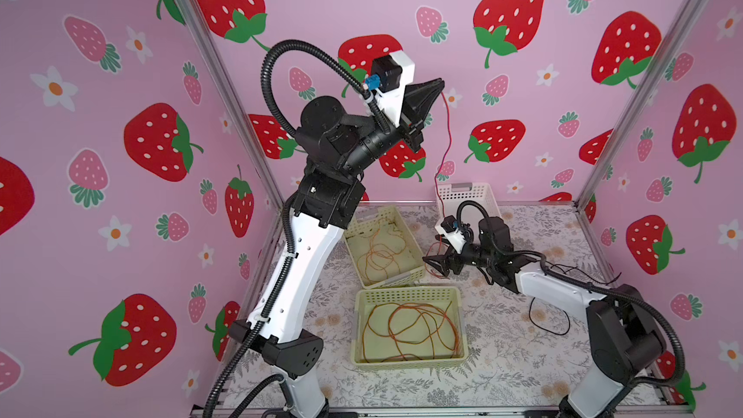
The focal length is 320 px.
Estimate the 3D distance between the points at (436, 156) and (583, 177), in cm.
55.9
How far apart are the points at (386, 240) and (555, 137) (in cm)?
67.3
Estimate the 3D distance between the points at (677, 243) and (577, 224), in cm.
36.7
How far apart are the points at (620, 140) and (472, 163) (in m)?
0.477
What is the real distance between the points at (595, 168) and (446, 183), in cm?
53.8
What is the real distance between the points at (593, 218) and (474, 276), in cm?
55.5
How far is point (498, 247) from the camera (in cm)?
69.4
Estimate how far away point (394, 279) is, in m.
0.935
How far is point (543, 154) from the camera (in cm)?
111.1
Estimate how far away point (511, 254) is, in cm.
72.3
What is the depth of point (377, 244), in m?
1.119
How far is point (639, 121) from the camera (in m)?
0.965
